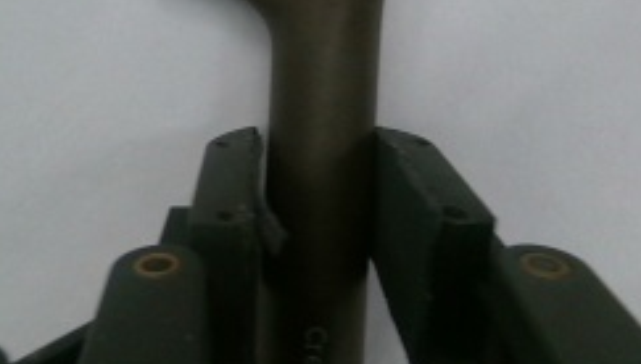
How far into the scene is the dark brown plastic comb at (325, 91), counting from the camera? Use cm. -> Maybe 9.0 centimeters.
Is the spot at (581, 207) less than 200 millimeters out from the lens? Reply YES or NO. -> YES
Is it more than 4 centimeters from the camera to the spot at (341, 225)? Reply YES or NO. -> YES
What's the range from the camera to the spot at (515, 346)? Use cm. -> Maybe 6.6 centimeters.
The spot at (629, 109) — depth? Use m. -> Looks like 0.120 meters.
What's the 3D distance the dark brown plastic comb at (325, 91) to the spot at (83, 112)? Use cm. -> Around 5.0 centimeters, point to point.
